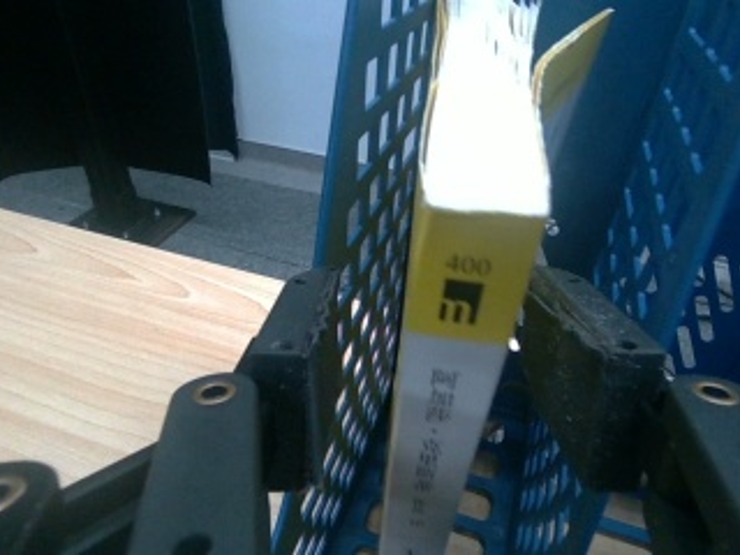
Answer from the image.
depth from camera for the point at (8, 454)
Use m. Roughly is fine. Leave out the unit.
0.28
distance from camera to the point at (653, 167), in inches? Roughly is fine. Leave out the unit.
6
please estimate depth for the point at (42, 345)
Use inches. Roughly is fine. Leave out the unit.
13
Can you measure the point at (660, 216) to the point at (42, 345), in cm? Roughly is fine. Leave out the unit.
36
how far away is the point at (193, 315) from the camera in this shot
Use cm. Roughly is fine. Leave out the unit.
36
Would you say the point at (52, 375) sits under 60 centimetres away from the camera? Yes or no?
Yes.
